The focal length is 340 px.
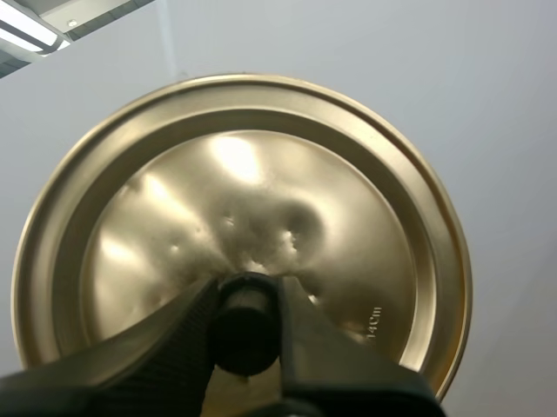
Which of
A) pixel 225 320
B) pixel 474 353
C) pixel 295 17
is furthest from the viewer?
pixel 474 353

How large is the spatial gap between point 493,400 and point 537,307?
14.3 cm

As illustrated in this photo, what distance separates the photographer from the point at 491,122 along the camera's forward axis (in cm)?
38.0

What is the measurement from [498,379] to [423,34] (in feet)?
1.492

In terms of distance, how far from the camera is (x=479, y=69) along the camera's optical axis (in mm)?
372

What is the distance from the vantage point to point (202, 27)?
0.366m

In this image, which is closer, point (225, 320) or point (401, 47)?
point (225, 320)

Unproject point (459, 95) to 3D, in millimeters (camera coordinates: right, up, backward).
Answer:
(196, 126, -375)

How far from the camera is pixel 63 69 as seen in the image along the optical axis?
0.363 metres

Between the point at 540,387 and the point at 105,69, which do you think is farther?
the point at 540,387

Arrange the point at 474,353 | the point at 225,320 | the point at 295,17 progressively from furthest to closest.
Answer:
1. the point at 474,353
2. the point at 295,17
3. the point at 225,320

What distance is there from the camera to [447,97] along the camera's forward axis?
1.229 feet

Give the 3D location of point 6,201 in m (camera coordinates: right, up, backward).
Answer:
(-0.314, 0.006, -0.379)

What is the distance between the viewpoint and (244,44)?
369 mm

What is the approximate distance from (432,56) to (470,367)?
0.394 metres

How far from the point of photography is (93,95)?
1.208 feet

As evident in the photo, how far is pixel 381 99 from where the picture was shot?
0.374 metres

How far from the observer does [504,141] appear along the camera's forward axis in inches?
15.15

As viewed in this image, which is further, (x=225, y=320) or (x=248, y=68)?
(x=248, y=68)

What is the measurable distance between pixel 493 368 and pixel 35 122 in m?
0.643

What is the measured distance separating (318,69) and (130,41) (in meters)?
0.207

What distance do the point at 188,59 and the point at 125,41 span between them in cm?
6.9

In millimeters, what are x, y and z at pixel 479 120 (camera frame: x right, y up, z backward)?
(220, 99, -378)
